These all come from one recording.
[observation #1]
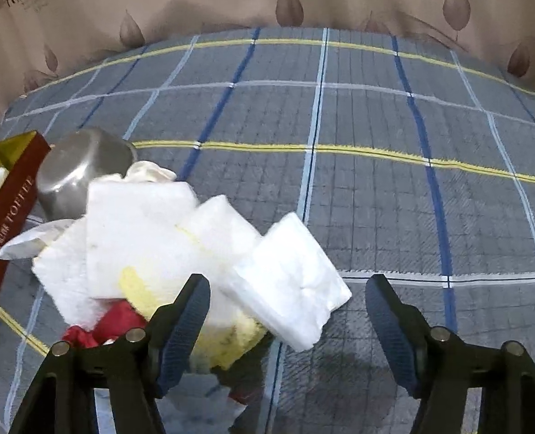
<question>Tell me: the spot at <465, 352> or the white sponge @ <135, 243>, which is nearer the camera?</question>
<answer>the spot at <465, 352></answer>
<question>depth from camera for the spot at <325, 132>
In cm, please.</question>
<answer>24.0 cm</answer>
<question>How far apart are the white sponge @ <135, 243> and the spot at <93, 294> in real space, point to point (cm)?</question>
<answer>3.8 cm</answer>
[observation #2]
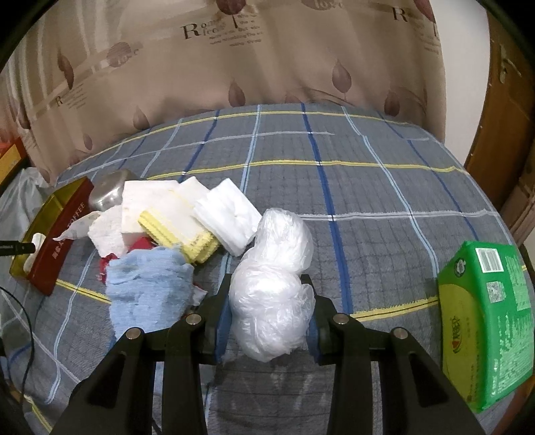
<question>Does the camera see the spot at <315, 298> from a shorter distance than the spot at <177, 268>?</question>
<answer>yes</answer>
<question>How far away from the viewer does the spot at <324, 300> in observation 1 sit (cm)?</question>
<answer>14.1 cm</answer>
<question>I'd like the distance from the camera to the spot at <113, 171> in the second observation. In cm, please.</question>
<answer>36.6 cm</answer>
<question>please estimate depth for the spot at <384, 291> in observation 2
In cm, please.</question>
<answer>14.9 cm</answer>
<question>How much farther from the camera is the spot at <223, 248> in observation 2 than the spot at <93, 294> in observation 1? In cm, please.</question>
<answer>7.2 cm</answer>
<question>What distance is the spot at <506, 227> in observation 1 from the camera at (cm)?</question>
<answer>16.6 cm</answer>
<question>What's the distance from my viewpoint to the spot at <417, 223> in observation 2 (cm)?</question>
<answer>19.2 cm</answer>
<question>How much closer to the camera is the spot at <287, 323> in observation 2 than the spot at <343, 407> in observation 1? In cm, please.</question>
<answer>3.7 cm</answer>
